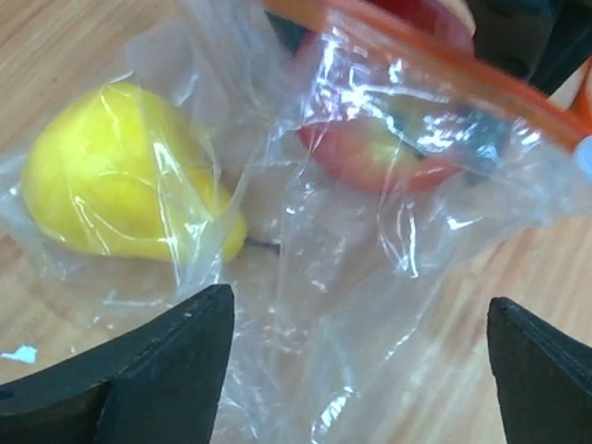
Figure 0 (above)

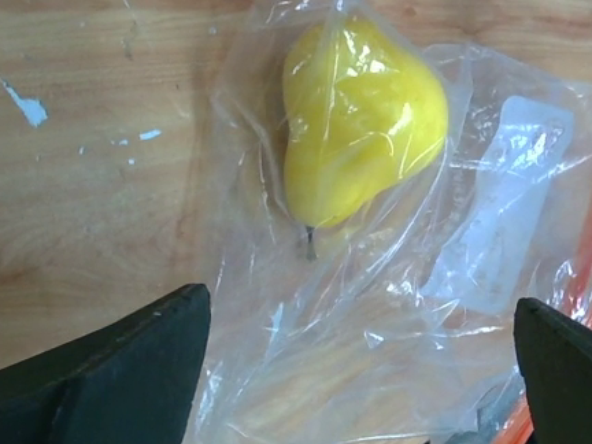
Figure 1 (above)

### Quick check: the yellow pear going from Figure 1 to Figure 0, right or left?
left

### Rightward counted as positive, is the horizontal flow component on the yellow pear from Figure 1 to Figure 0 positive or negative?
negative

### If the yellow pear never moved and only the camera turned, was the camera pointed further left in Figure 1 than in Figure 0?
yes

